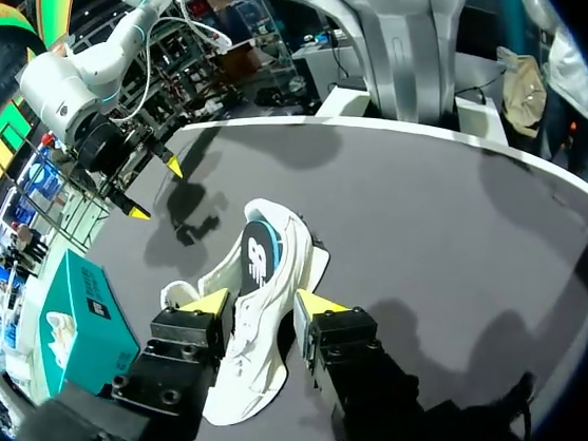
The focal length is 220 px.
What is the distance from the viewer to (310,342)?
0.288ft

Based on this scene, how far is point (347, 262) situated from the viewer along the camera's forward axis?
0.949 feet

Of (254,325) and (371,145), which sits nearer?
(254,325)

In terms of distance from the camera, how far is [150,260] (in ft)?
1.404

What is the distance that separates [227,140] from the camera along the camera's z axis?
23.10 inches

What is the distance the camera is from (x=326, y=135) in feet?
1.470

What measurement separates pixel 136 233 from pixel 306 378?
0.556 metres

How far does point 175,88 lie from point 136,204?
7.705 feet

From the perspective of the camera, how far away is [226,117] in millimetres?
2531

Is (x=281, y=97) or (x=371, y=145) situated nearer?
(x=371, y=145)

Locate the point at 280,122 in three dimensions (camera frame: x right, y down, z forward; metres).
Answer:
(-0.033, -0.254, 0.544)

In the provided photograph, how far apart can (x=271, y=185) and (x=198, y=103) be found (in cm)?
297.2

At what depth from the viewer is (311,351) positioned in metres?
0.086

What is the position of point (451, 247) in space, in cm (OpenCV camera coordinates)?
(21.0, 3.8, 24.3)

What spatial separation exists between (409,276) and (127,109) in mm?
2405

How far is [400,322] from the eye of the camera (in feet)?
0.732

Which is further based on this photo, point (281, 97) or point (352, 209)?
point (281, 97)

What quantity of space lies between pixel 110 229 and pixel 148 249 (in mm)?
344

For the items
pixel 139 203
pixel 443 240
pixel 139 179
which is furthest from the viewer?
pixel 139 179

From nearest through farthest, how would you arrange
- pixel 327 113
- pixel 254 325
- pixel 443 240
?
pixel 254 325 → pixel 443 240 → pixel 327 113

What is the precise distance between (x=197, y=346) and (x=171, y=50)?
2759 mm

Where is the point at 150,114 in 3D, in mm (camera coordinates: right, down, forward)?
(-1512, -1129, 1825)

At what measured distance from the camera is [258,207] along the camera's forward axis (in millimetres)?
234
